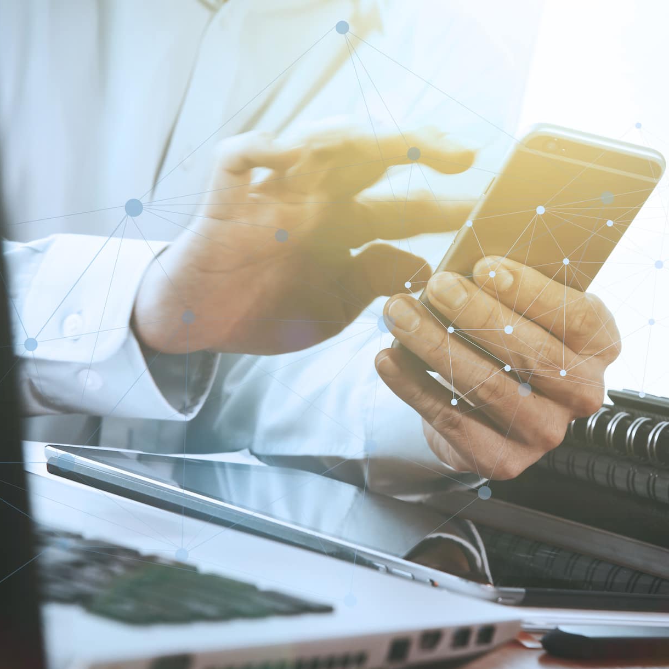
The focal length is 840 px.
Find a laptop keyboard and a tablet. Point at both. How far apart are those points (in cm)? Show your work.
Laptop keyboard: pixel (149, 584), depth ≈ 33.6 cm
Tablet: pixel (275, 508), depth ≈ 40.3 cm
Gap in the image plane ≈ 5.2 cm
Depth gap = 40.3 − 33.6 = 6.7 cm
Total distance = √(gap in the image plane² + depth gap²) = √(5.2² + 6.7²) = 8.5 cm
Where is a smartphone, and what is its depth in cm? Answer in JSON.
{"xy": [558, 205], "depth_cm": 39.7}
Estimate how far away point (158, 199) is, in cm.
38.7
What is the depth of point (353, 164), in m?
0.393
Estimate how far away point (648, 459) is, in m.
0.446
